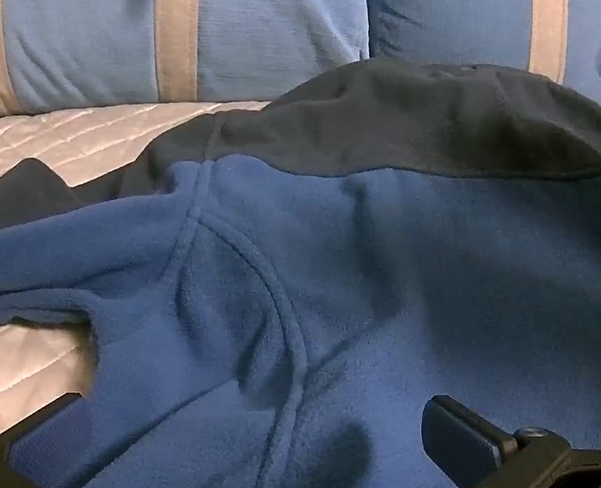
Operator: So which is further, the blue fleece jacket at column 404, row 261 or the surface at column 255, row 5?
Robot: surface at column 255, row 5
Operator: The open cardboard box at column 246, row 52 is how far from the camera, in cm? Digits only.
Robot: No open cardboard box visible
